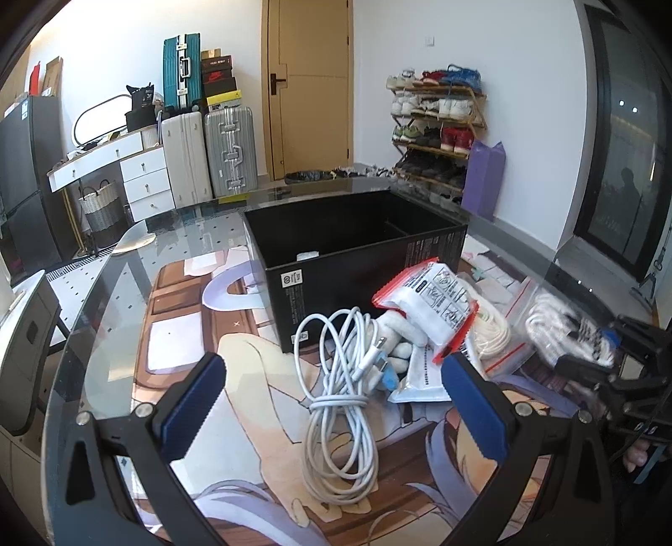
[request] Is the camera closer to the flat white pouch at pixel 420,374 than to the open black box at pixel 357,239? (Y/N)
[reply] Y
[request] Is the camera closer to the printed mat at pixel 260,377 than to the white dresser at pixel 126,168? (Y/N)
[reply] Y
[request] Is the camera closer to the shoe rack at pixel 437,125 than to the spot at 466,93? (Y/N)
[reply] N
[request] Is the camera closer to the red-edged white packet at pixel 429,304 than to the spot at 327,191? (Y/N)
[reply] Y
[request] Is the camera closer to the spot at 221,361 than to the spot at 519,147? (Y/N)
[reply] Y
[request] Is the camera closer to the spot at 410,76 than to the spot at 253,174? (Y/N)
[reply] Y
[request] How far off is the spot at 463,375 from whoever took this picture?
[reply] 4 inches
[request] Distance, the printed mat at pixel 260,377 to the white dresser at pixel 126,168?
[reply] 75 inches
